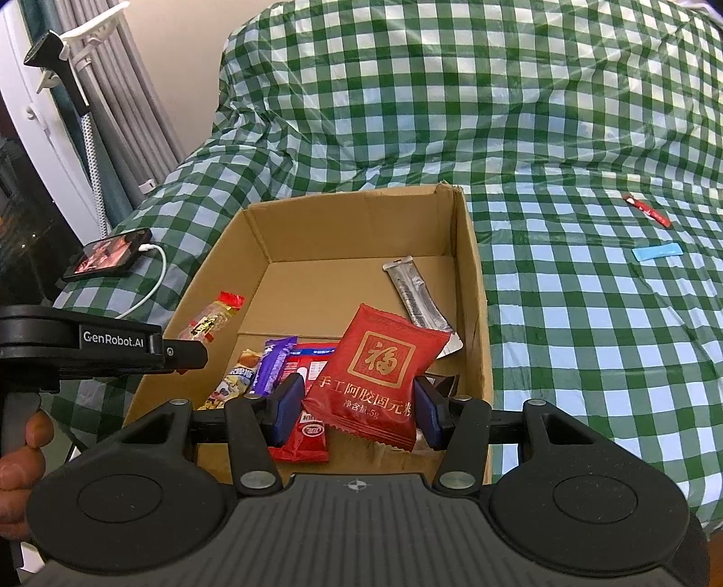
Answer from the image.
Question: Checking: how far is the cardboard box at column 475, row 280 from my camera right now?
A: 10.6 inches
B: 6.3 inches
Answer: A

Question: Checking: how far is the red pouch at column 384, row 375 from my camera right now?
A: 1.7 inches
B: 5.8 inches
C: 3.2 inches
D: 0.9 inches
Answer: B

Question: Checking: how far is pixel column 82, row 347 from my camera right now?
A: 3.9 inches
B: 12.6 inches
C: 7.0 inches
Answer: A

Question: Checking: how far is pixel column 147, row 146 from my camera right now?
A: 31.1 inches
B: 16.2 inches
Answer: A

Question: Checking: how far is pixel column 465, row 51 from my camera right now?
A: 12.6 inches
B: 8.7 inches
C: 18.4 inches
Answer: C

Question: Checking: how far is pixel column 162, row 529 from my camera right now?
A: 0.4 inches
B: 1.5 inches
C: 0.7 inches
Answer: B

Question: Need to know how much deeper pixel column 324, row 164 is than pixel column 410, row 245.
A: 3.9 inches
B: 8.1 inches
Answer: B

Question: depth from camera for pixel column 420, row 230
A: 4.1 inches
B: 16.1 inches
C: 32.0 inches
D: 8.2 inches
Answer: B

